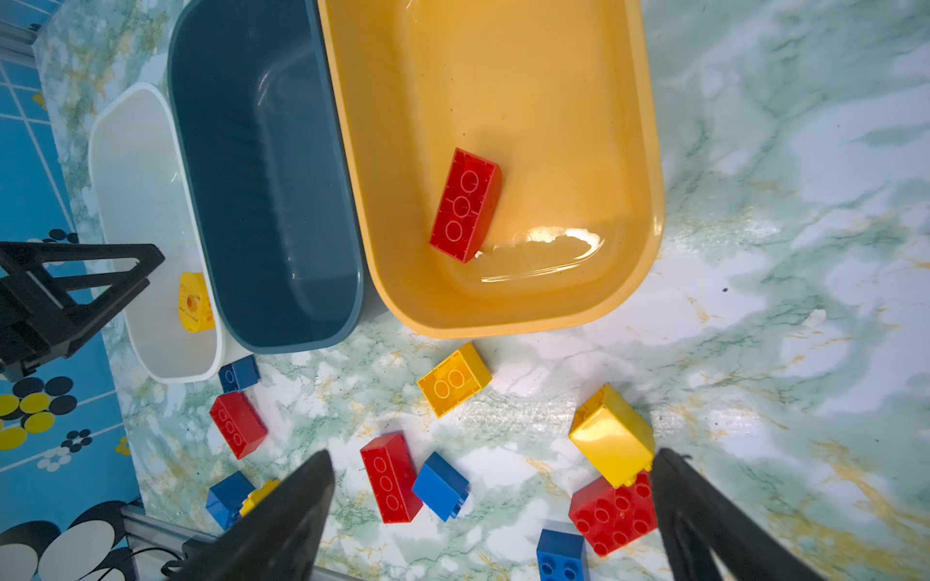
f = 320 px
To grasp the red lego at pixel <472, 182>, what opening width is needed? Answer: 1.4 in
Can you estimate how far the yellow lego at pixel <612, 434> is from the studs-up red brick at pixel <612, 515>? Answer: 4.4 in
How far into the scene is the studs-up red brick at pixel <612, 515>, counting from the camera? Answer: 3.4 in
Estimate how far from the lens the yellow tub is. Answer: 8.4 in
